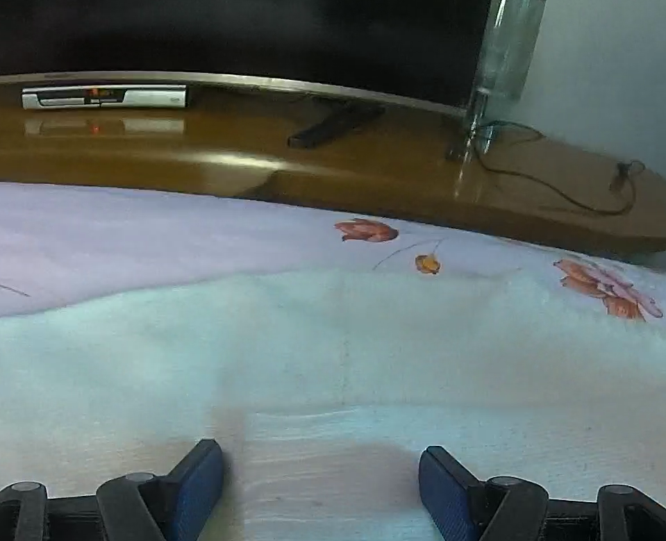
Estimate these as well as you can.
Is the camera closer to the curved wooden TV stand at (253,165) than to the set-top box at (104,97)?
Yes

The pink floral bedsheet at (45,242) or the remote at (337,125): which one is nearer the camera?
That's the pink floral bedsheet.

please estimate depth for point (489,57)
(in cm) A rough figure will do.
That's 76 cm.

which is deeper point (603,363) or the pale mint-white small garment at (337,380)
That would be point (603,363).

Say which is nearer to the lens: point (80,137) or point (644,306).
Looks like point (644,306).

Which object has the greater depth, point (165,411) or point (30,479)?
point (165,411)

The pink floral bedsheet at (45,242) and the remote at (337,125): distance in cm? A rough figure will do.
51 cm

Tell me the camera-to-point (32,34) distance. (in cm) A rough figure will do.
Point (32,34) sits about 62 cm away.

